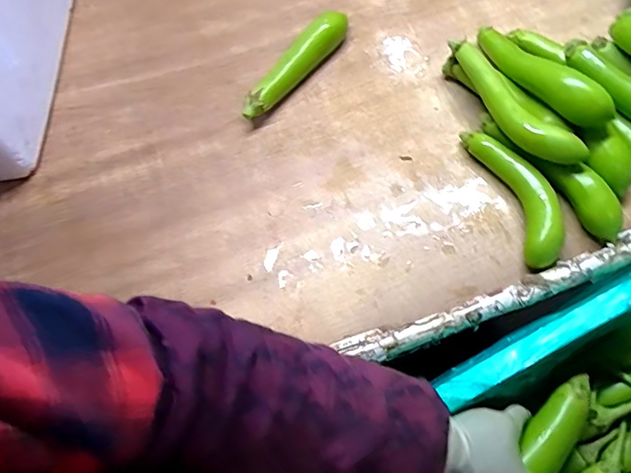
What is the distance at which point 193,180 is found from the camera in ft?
2.246

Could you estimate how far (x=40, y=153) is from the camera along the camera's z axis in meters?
0.737

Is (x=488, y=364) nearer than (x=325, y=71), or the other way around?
(x=488, y=364)

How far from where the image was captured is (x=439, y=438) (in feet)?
1.260

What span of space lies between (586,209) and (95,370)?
20.81 inches

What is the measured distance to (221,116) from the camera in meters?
0.719

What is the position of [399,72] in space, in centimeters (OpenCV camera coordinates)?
(12.6, -24.5, 70.4)

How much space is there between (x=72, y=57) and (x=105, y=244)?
0.351 m

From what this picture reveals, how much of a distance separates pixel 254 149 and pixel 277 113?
66 millimetres

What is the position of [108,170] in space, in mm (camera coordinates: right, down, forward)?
(-280, -93, 713)

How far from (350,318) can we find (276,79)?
354 mm

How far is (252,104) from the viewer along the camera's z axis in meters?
0.680

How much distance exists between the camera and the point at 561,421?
0.477 metres

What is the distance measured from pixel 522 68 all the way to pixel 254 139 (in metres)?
0.379

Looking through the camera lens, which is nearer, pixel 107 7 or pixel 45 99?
pixel 45 99

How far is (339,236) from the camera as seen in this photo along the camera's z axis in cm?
61.6

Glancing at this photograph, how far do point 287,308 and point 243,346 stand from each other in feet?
0.832

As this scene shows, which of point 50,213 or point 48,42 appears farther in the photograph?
point 48,42

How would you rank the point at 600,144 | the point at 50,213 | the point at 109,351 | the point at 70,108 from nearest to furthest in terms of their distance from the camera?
1. the point at 109,351
2. the point at 600,144
3. the point at 50,213
4. the point at 70,108

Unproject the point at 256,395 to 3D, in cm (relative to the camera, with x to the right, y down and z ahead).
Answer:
(-3.6, 10.3, 33.1)

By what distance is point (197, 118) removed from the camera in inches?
28.58

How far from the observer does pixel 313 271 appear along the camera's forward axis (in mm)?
606

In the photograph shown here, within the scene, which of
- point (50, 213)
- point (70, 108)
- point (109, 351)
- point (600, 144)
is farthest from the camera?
point (70, 108)
